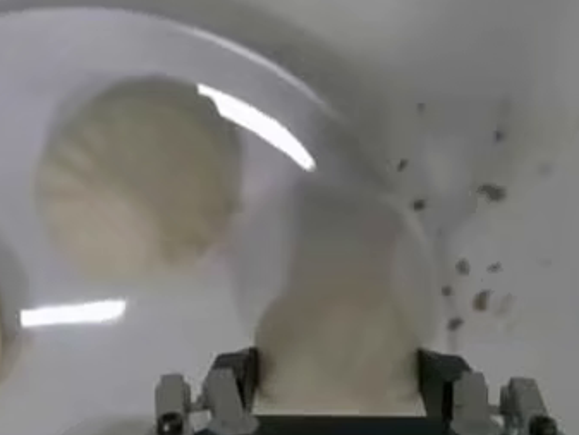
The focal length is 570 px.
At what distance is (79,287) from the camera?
10.74 inches

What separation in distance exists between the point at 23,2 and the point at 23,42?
1.18 inches

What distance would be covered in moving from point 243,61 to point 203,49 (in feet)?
0.061

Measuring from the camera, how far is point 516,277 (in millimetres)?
298

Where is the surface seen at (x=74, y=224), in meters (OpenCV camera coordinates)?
(-0.096, 0.003, 0.259)

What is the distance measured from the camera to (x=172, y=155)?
261mm

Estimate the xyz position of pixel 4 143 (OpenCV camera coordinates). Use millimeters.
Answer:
(-129, -33, 262)

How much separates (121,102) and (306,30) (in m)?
0.096

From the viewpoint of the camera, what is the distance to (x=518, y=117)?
29.6 centimetres

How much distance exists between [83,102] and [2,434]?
0.527ft

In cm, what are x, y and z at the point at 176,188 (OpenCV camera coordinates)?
(-5.1, -1.3, 26.1)

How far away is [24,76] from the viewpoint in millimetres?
256

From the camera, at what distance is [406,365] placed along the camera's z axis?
8.69 inches

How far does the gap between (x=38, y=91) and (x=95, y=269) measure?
0.083 meters

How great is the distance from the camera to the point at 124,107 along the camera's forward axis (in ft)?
0.861

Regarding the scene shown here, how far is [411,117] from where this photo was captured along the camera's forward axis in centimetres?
29.0

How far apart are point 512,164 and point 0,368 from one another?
0.267 metres

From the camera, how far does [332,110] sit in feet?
0.891
